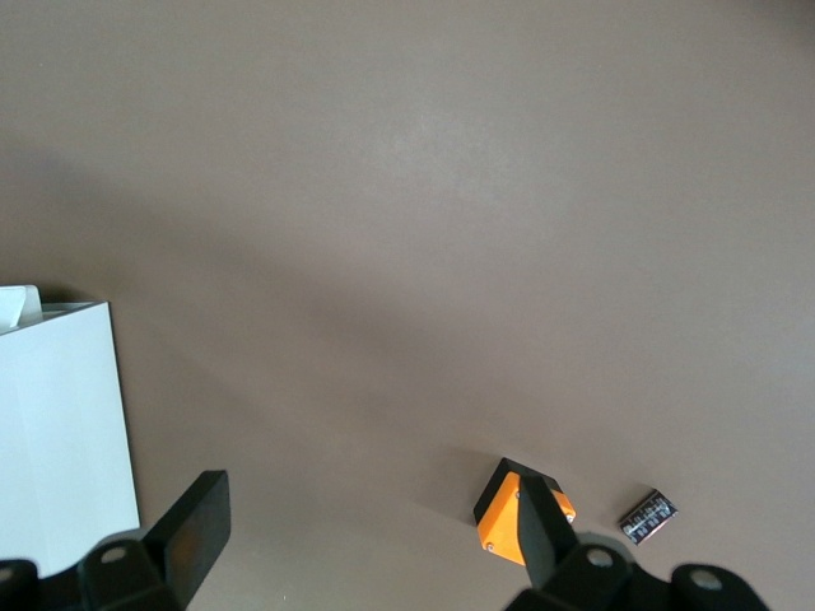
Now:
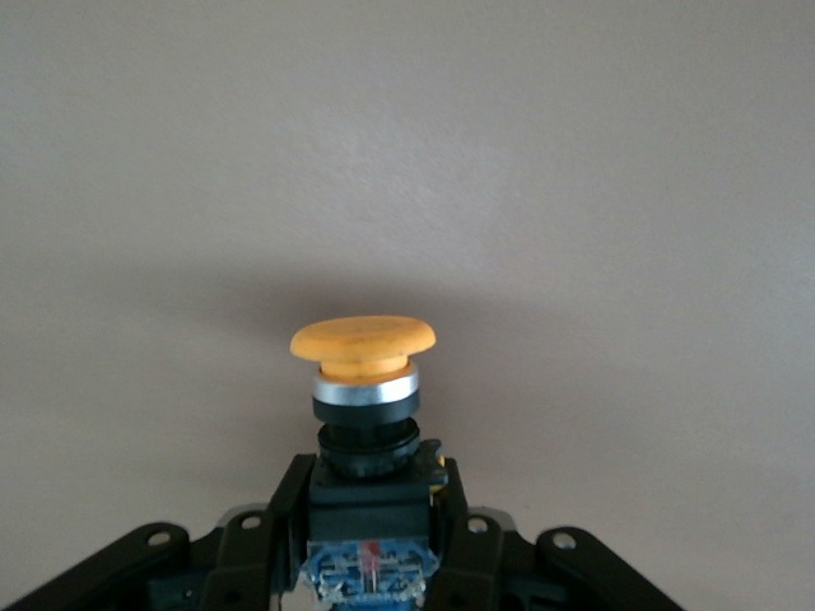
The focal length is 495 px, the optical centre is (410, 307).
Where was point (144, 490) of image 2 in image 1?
[350, 309]
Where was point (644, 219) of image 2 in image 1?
[635, 234]
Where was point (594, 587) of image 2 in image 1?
on the gripper
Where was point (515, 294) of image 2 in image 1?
[562, 255]
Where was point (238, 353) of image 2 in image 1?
[419, 250]
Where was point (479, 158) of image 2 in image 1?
[563, 183]
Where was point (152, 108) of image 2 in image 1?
[413, 119]
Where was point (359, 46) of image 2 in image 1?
[521, 114]
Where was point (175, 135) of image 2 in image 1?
[420, 135]
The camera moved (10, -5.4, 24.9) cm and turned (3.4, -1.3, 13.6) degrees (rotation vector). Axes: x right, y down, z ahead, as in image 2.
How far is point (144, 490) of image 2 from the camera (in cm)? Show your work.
Match in image 1: (350, 309)
Lens distortion: small
With the camera's turn undone = (350, 309) rotated by (-3.4, 1.3, -13.6) degrees = (367, 351)
Shift in x = 367 - 144 = 223 px
Pixels from centre = 367 - 410 = -43 px
Depth = (focal length * move right - pixels from centre * move ahead) / shift = (495 * 10 - (-43) * 24.9) / 223 = (4950 - (-1070.7)) / 223 = 6020.7 / 223 = 27.0 cm
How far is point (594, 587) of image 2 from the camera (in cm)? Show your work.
Match in image 1: it moves with the camera, so can't triangulate
Depth ≈ 9.4 cm
